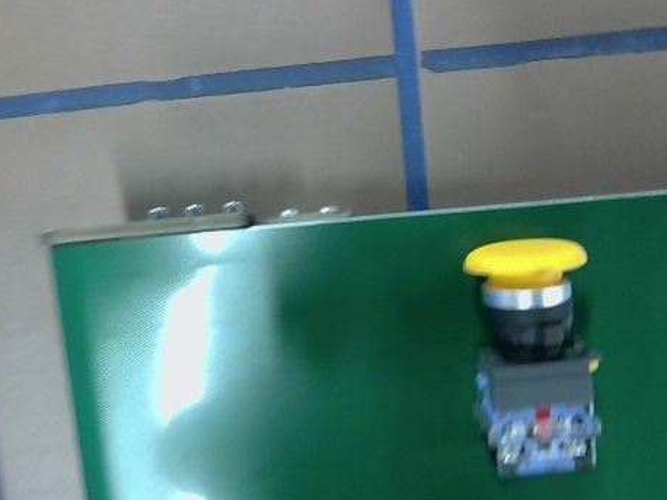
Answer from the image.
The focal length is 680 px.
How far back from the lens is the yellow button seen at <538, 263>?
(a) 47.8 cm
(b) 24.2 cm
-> (b)
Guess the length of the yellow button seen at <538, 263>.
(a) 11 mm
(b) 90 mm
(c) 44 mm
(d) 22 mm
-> (c)
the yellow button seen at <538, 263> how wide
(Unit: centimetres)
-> 1.8 cm
